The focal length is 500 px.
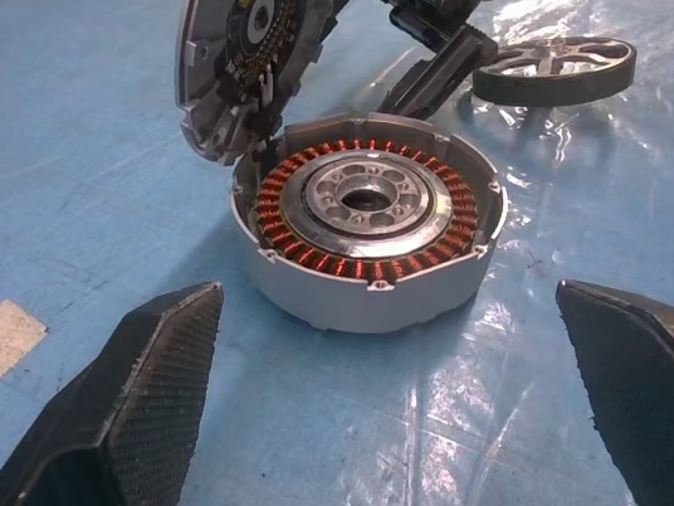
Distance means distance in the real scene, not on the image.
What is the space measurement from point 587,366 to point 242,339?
106mm

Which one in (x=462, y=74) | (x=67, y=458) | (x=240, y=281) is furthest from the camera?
(x=462, y=74)

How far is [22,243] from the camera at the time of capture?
0.189 m

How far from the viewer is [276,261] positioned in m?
0.144

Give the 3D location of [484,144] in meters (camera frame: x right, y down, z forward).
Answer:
(0.075, -0.056, 0.254)

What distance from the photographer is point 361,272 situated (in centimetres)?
15.0

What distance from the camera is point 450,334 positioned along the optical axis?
6.59 inches

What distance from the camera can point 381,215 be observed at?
165 mm

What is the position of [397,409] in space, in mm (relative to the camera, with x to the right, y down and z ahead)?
(18, 46, 147)

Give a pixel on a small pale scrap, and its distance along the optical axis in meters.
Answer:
[1, 337], 0.159 meters

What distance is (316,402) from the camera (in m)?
0.148

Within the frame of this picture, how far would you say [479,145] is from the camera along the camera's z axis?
0.830ft

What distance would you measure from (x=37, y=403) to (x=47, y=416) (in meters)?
0.098

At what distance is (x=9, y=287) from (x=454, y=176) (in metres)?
0.165

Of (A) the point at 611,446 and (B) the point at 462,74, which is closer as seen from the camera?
(A) the point at 611,446

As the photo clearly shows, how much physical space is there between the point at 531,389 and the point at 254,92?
0.131 metres

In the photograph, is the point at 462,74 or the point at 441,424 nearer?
the point at 441,424

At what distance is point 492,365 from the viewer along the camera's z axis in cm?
16.0
